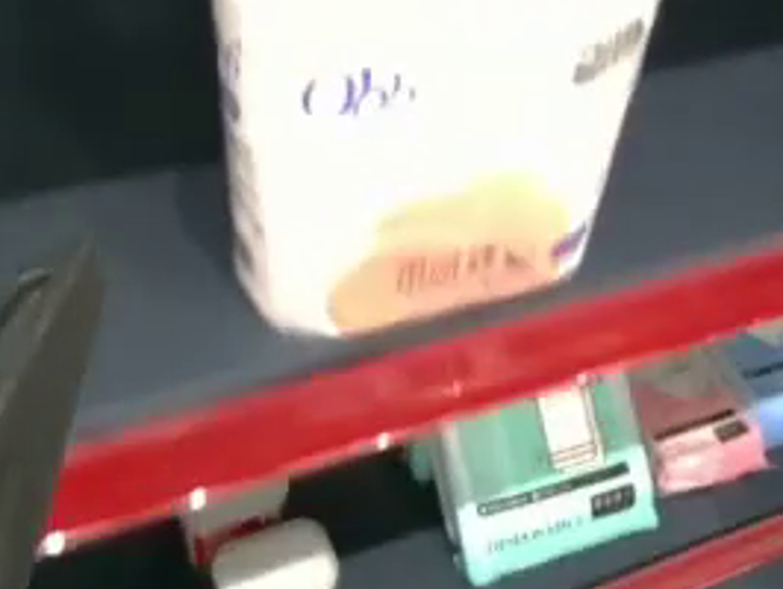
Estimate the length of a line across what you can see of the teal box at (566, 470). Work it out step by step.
Physical size: about 17.6 cm
Edge pixels: (446, 511), (644, 445)
Size in the image = sqrt((644 - 446)^2 + (511 - 445)^2) = 209 px
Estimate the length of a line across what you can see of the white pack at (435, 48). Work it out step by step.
Physical size: about 14.7 cm
Edge pixels: (221, 69), (649, 29)
Size in the image = sqrt((649 - 221)^2 + (69 - 29)^2) = 430 px
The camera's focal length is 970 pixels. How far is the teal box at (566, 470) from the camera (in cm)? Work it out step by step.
Distance = focal length * physical size / size in the image = 970 * 17.6 / 209 = 81.7 cm
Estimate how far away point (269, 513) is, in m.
0.72
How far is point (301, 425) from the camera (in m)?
0.39
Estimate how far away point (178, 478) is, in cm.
37.9
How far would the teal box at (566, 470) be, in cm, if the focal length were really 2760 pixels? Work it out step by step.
Distance = focal length * physical size / size in the image = 2760 * 17.6 / 209 = 232.4 cm
